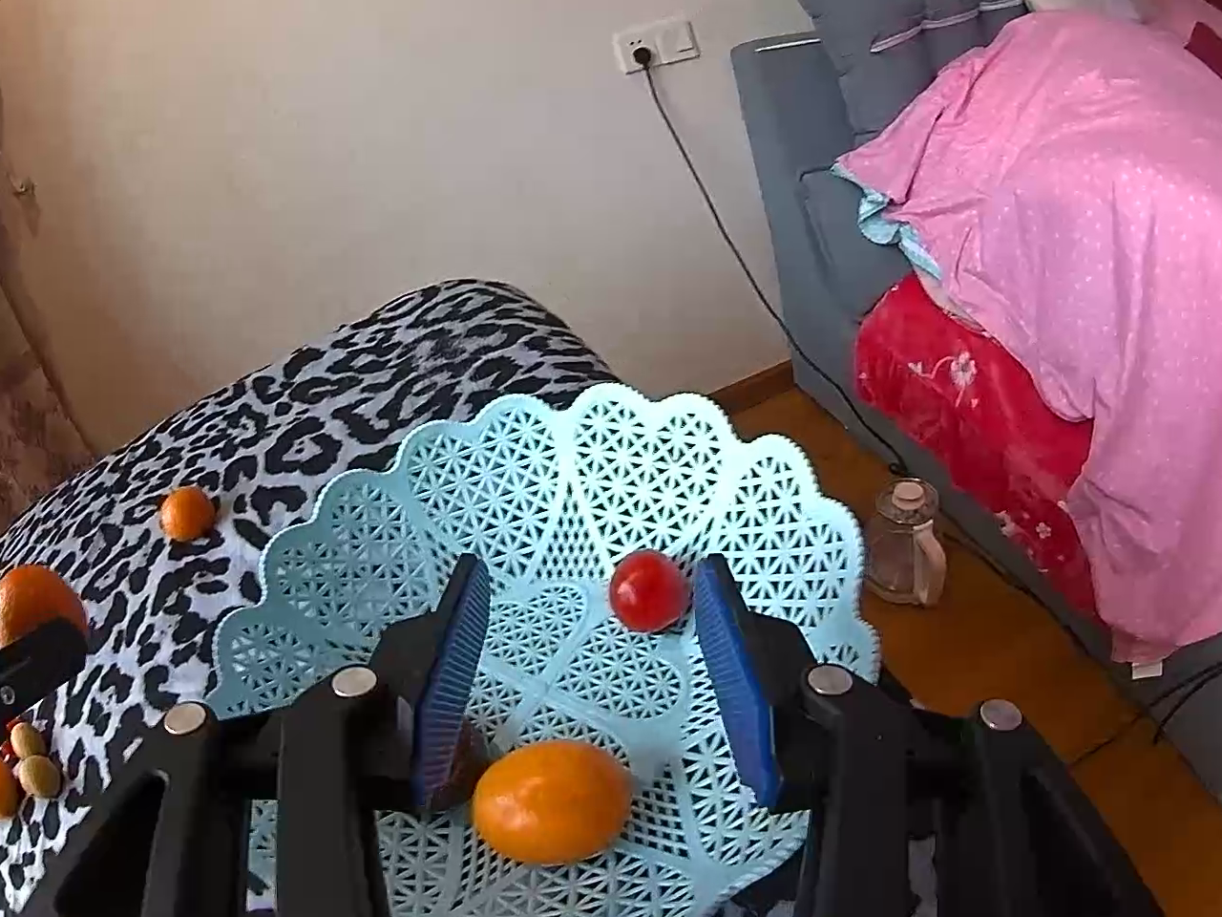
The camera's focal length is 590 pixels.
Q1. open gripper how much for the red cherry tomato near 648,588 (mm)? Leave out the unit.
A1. 27

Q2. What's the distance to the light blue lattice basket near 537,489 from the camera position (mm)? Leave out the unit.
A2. 252

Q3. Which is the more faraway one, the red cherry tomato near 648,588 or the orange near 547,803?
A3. red cherry tomato

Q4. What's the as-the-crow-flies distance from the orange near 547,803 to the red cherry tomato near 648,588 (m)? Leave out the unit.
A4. 0.083

